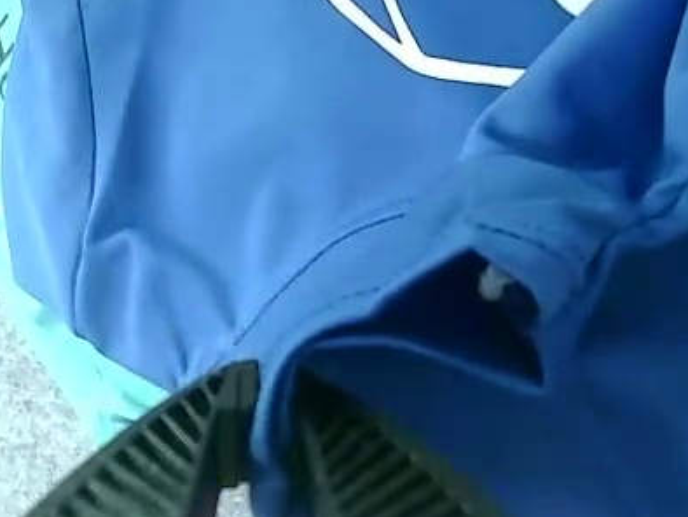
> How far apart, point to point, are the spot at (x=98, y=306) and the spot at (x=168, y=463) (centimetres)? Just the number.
11.0
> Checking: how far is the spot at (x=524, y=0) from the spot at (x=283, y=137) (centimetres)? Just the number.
6.6
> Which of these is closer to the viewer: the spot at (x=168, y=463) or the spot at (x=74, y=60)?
spot at (x=168, y=463)
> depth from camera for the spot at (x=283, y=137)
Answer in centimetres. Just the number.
19.4
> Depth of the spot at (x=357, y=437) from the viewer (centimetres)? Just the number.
11.1
